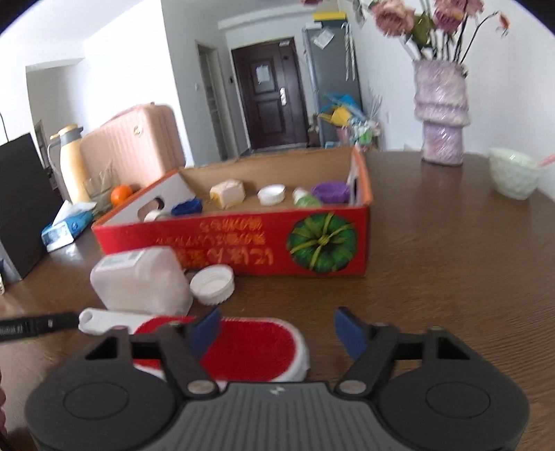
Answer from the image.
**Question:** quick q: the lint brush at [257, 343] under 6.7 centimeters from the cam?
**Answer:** No.

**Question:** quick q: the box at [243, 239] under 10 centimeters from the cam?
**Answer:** No.

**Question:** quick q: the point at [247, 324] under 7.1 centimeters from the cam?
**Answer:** No.

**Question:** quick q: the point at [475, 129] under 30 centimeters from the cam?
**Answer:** No.

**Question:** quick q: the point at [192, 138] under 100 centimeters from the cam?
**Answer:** No.

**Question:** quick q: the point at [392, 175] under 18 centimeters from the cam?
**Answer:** No.

